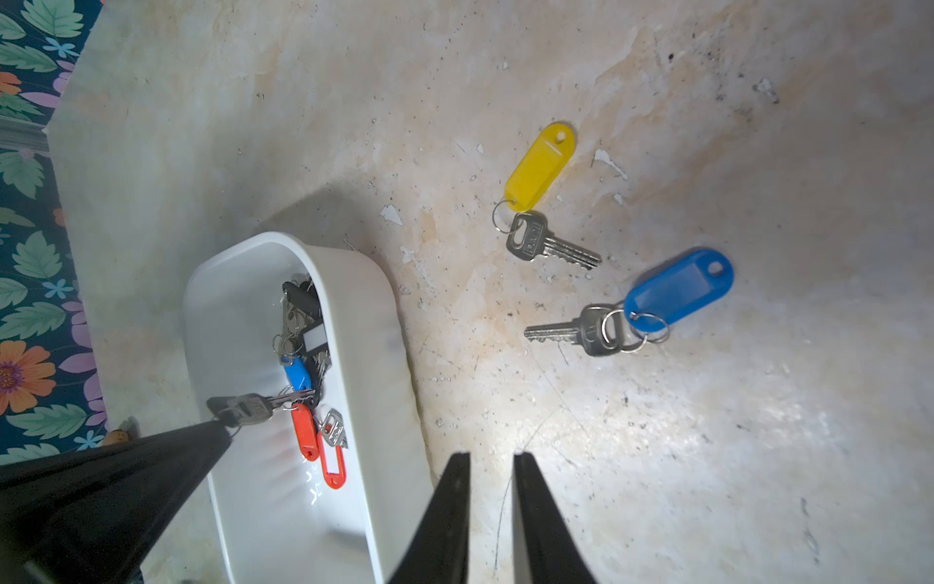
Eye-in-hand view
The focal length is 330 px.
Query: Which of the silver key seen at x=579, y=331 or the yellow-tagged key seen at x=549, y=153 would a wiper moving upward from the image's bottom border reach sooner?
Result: The silver key
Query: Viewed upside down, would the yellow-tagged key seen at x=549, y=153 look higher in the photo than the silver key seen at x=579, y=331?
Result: No
